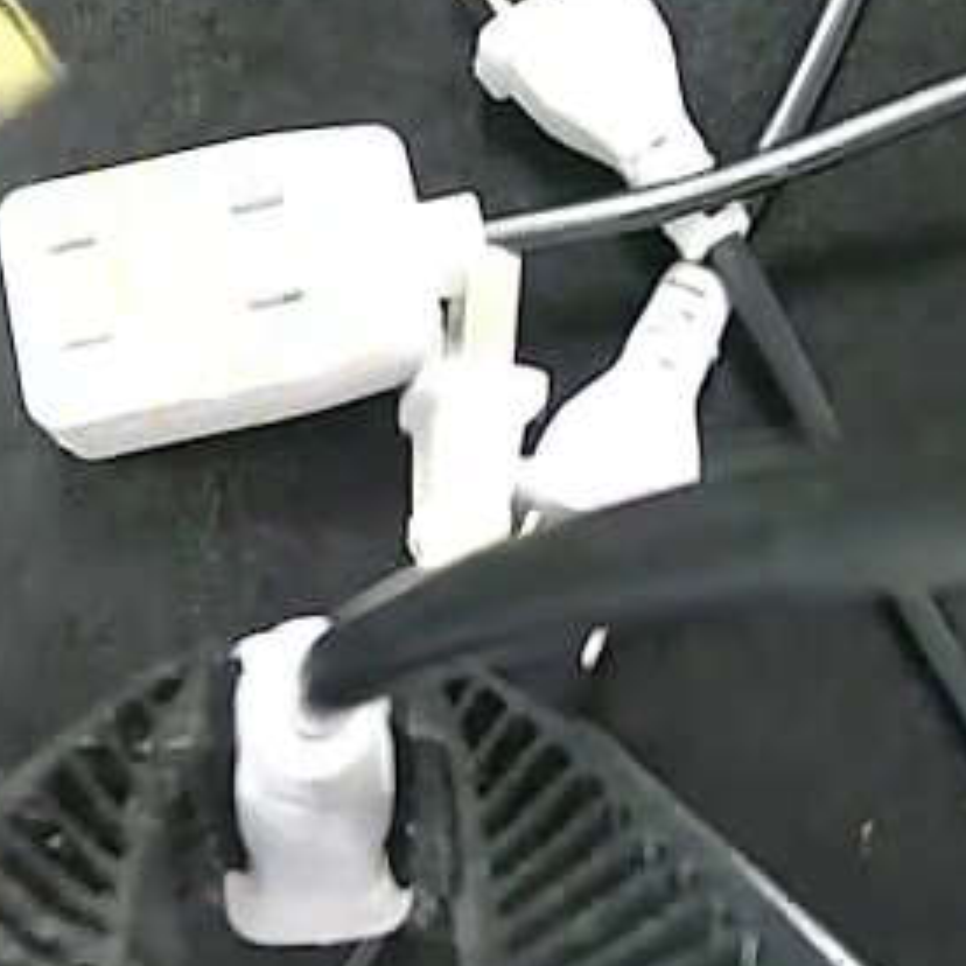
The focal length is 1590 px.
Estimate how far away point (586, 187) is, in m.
0.205
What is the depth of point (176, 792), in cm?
11.0
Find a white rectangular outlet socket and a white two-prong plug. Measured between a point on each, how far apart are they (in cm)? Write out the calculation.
White rectangular outlet socket: pixel (232, 288), depth ≈ 18.0 cm
White two-prong plug: pixel (306, 841), depth ≈ 12.1 cm
Offset across the image ≈ 5.1 cm
Depth offset = 18.0 − 12.1 = 5.9 cm
Distance = √(offset across the image² + depth offset²) = √(5.1² + 5.9²) = 7.8 cm
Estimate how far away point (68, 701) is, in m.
0.192
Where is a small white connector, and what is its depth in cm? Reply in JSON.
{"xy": [474, 411], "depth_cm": 18.2}
